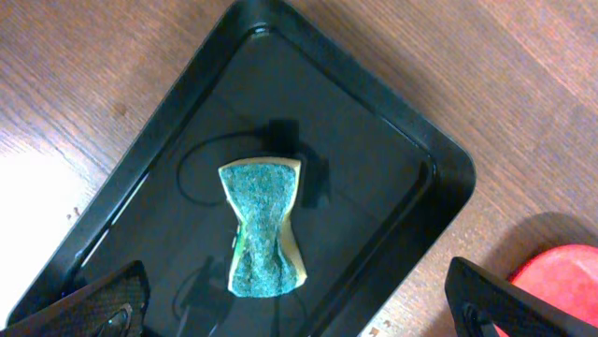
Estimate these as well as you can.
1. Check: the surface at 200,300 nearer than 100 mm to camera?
Nope
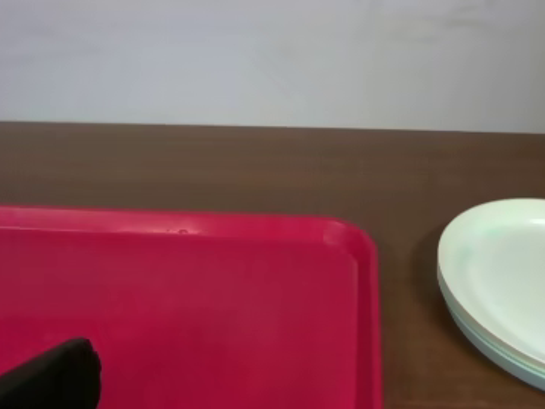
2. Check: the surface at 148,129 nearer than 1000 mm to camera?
Yep
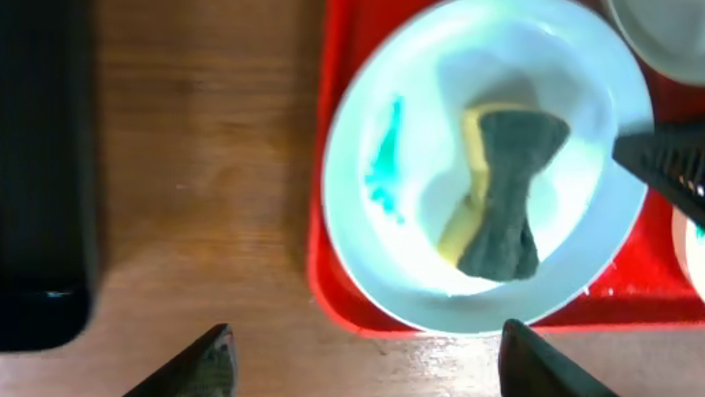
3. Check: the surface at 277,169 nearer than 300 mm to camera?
Yep
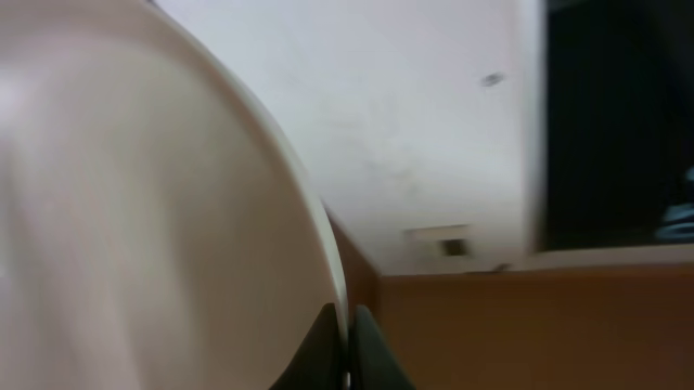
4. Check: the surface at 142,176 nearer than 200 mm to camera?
Yep
